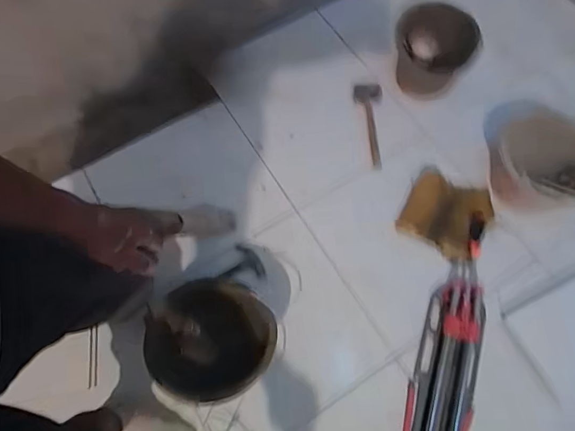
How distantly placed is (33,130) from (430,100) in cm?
130.4

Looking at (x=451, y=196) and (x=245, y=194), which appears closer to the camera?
(x=451, y=196)

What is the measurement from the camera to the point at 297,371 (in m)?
1.08

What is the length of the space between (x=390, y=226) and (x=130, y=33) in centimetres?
102.5

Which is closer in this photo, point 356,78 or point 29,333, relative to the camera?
point 29,333

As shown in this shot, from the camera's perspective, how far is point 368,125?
4.355ft

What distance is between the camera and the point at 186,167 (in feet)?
4.31

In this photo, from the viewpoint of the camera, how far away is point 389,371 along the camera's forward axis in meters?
1.04

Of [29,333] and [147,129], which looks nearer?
[29,333]

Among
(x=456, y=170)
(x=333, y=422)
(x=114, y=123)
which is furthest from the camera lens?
(x=114, y=123)

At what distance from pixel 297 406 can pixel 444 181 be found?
781 millimetres

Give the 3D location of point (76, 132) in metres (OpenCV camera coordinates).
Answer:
(-0.691, -0.272, 1.348)

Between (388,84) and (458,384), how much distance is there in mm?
975

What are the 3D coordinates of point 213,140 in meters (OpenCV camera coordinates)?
(-0.245, -0.252, 1.348)

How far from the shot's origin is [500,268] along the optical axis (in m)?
1.14

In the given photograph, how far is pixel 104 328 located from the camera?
3.688ft

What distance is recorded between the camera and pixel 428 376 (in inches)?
40.12

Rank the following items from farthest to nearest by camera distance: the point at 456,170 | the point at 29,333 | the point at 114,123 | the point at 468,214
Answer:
the point at 114,123 > the point at 456,170 > the point at 468,214 > the point at 29,333

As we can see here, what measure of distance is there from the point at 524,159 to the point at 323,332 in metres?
0.81

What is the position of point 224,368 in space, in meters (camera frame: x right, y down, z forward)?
(-0.153, 0.377, 0.984)

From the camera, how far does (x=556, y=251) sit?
111.7 cm

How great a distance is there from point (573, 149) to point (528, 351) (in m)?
0.60

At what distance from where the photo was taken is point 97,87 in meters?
1.32
